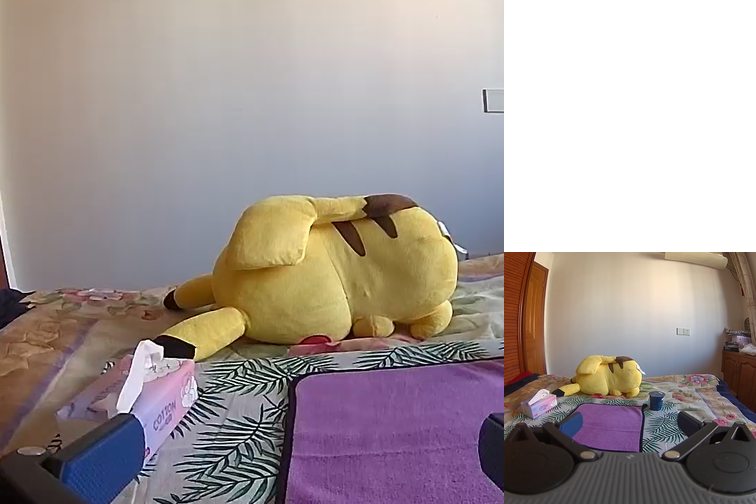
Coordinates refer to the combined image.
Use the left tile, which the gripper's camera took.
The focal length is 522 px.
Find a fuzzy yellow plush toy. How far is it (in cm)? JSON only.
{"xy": [332, 279], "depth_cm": 78.0}
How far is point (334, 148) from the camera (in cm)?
173.6
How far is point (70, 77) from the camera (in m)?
1.619
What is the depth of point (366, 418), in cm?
52.1
